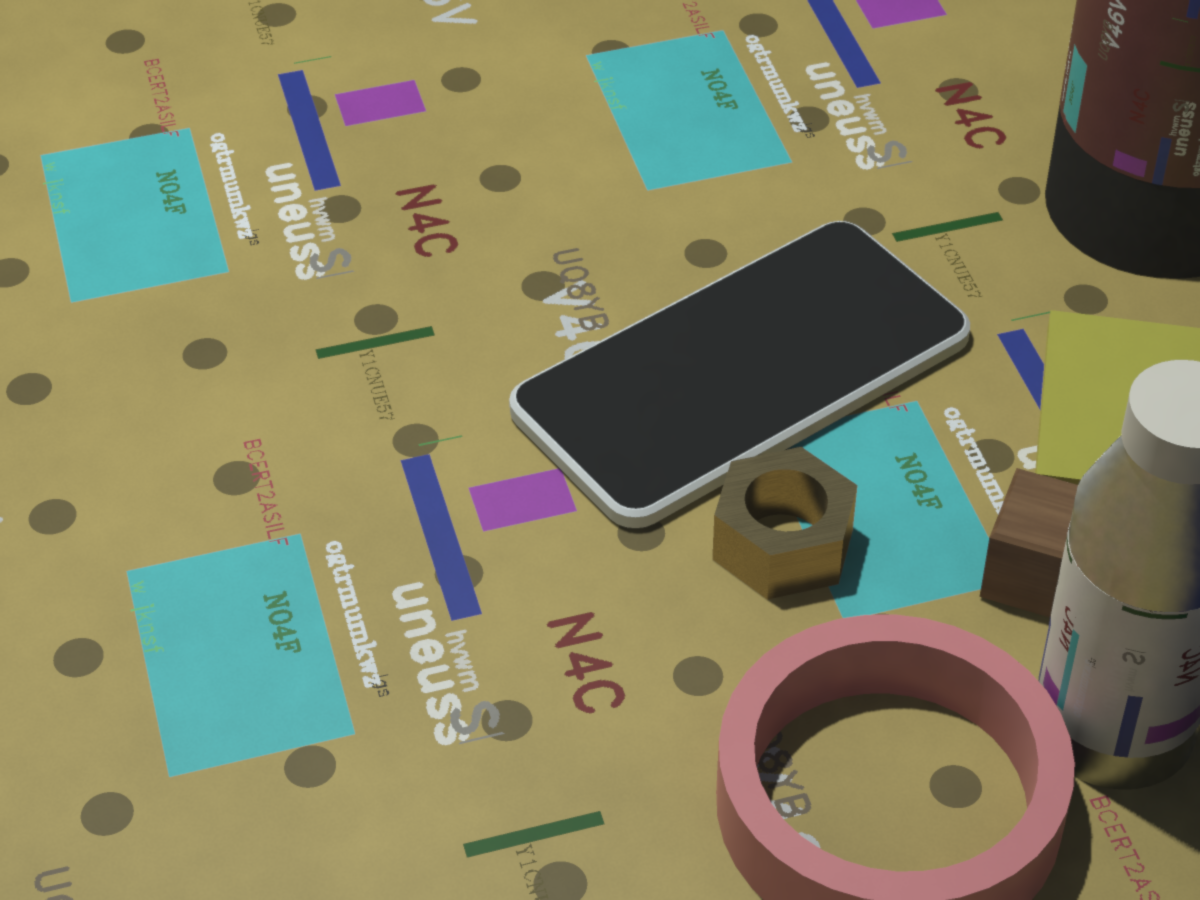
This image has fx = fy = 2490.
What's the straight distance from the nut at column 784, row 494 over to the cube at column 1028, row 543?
About 0.079m.

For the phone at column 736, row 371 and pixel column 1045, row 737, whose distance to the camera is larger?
The phone at column 736, row 371.

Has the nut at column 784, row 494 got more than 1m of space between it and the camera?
No.

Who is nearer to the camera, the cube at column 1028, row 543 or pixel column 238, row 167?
The cube at column 1028, row 543.

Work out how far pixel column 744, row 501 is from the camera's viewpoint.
About 0.734m.

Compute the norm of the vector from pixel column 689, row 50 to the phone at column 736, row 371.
About 0.175m.

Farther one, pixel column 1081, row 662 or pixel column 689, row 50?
Pixel column 689, row 50.

